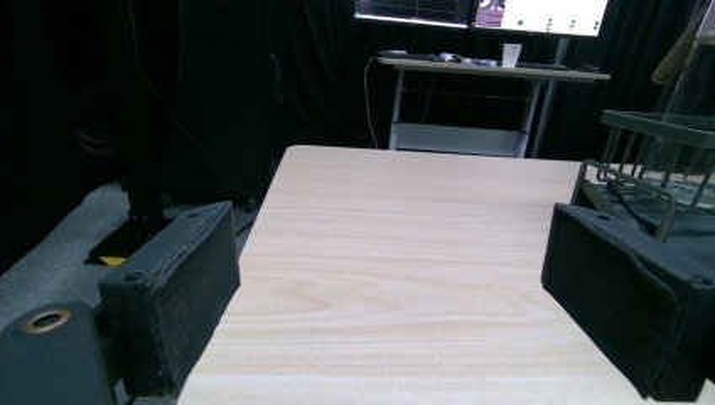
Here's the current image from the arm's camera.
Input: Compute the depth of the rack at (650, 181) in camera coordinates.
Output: 276 millimeters
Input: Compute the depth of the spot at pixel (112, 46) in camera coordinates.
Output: 1147 millimeters
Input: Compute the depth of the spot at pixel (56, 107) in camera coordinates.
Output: 1144 millimeters
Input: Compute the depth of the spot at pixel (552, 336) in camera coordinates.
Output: 197 millimeters
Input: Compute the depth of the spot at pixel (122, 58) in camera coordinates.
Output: 1163 millimeters
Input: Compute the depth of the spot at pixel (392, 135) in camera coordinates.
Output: 2056 millimeters
